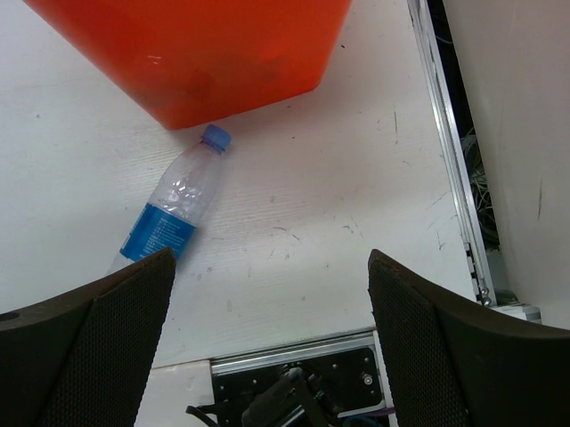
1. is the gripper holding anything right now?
no, the gripper's jaws are open and it isn't holding anything.
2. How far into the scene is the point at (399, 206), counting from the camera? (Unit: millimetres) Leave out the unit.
455
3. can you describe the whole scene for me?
a clear plastic bottle with a blue cap and blue label lies on a scuffed white surface, next to a big orange-red object at the top. two dark gripper fingers reach in from the bottom corners. there are metal rails along the right side and bottom, with some dark equipment and cables showing past the edge.
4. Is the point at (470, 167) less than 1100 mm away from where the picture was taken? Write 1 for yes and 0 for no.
1
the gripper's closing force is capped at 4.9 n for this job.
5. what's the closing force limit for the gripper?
the closing force is limited to 4.9 n.
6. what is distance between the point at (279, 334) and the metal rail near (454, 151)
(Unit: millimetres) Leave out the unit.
343
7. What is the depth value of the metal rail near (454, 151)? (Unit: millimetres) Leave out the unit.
482
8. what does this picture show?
it shows a clear bottle with a blue label lying on a white surface below a large orange-red object, seen between two dark gripper fingers.
